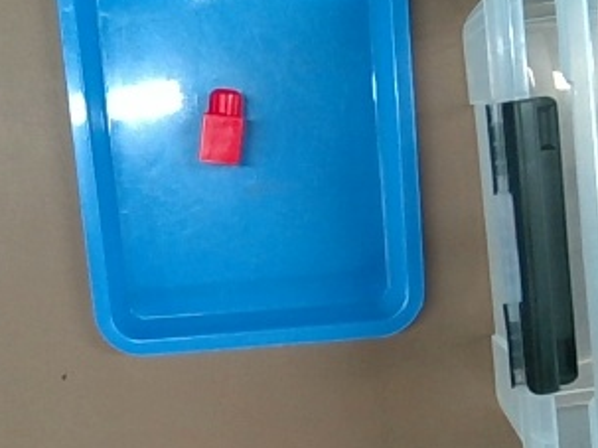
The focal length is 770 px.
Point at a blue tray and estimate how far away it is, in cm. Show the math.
Pixel: (289, 245)
Opposite edges: (74, 141), (412, 114)
Span in pixels = sqrt((412 - 74)^2 + (141 - 114)^2) = 339 px
Real span: about 26.4 cm
Distance = focal length * real span / span in pixels = 770 * 26.4 / 339 = 60.0 cm
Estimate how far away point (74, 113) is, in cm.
59.7
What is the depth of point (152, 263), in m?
0.635
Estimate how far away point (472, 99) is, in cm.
59.5
